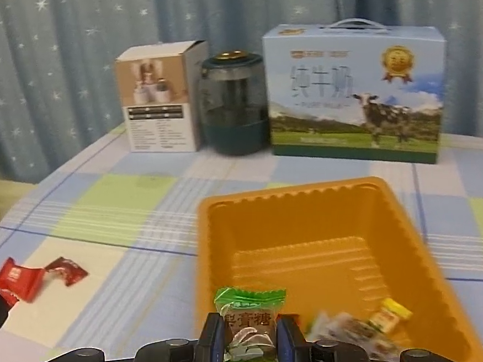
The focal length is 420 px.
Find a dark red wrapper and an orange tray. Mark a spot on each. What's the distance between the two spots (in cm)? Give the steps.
Dark red wrapper: pixel (16, 278), depth: about 45.4 cm
Orange tray: pixel (338, 244), depth: about 47.8 cm
Offset in the image plane: about 39.6 cm
Depth offset = 47.8 - 45.4 = 2.4 cm
Total distance = sqrt(offset in the image plane^2 + depth offset^2) = sqrt(39.6^2 + 2.4^2) = 39.7 cm
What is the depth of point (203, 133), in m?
0.697
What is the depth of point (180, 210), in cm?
58.0
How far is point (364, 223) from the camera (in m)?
0.473
